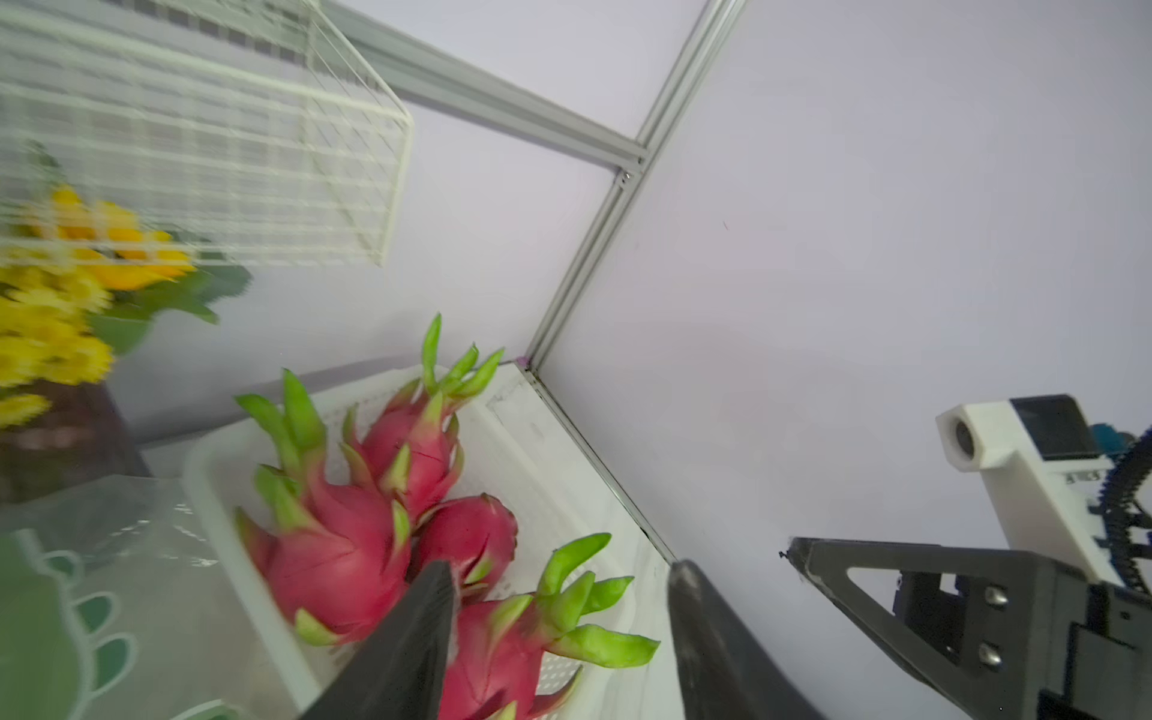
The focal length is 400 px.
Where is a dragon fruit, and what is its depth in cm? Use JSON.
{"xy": [465, 533], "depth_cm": 38.4}
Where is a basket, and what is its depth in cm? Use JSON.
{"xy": [225, 456], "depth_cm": 33.5}
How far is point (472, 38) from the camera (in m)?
0.353
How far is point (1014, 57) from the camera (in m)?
0.363
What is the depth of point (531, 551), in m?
0.465
